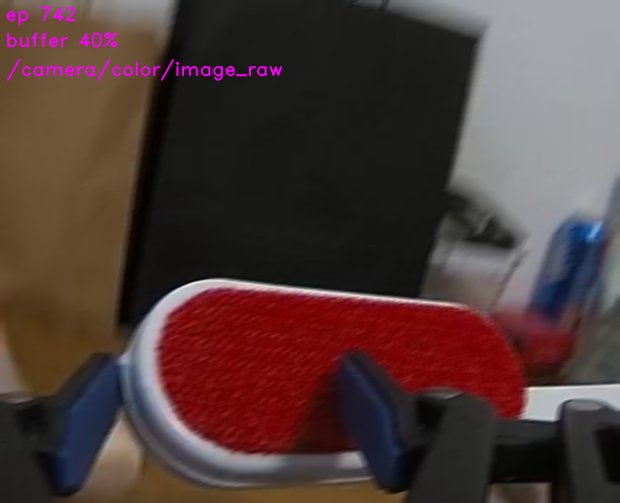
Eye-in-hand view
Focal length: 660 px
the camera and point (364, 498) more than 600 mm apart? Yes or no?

no

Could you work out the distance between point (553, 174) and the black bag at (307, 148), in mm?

The distance is about 369 mm.

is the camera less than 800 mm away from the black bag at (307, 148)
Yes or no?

yes

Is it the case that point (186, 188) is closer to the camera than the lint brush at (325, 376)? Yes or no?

no

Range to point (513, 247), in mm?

About 630 mm from the camera.

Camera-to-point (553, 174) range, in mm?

Maybe 744 mm.

